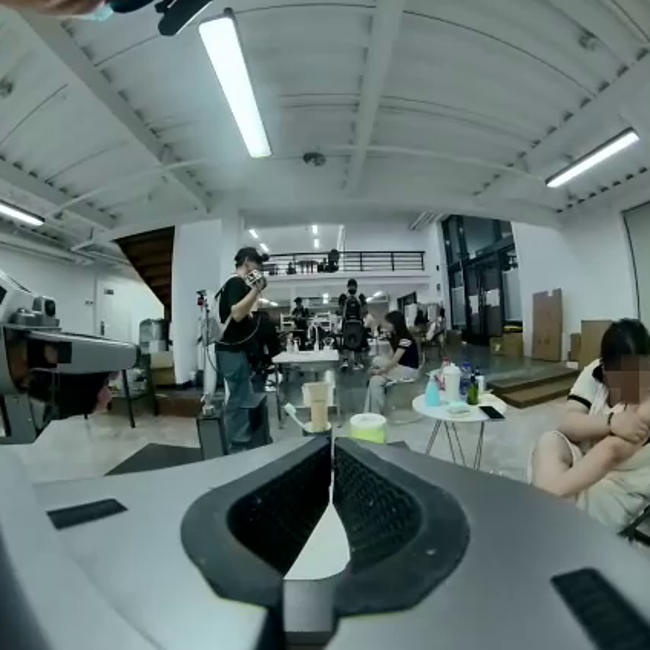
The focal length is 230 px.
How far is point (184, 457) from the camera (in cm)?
54.5
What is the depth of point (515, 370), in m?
3.18
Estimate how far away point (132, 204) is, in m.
2.39
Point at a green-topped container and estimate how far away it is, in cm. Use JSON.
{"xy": [370, 425], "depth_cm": 54.7}
